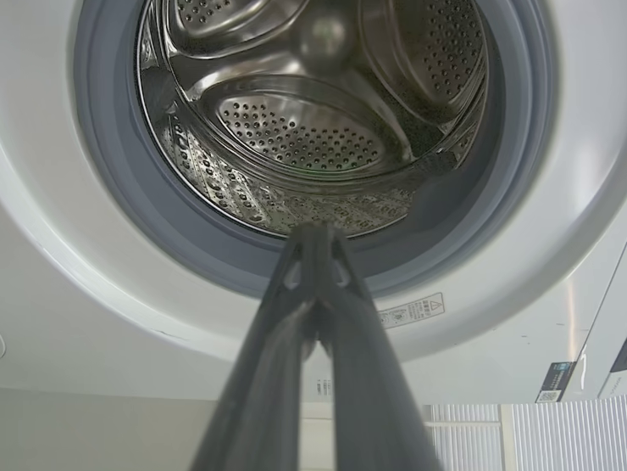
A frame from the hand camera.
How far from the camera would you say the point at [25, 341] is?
Estimated at 46.2cm.
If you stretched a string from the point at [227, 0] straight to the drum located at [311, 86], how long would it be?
About 17.7cm apart.
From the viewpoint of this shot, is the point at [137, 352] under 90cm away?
yep
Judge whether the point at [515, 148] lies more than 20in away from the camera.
nope
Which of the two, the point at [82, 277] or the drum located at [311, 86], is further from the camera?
The drum located at [311, 86] is further.
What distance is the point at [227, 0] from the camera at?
It's about 61.1cm away.
